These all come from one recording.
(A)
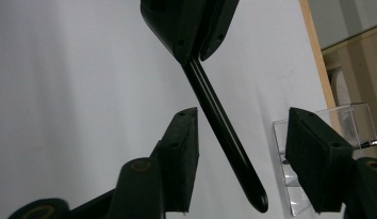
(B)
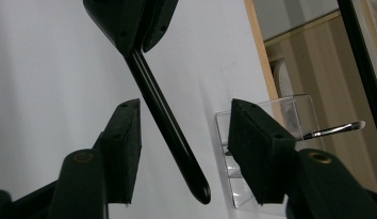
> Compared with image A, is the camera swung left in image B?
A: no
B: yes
A
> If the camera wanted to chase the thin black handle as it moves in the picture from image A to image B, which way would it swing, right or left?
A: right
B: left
B
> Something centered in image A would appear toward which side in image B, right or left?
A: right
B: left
B
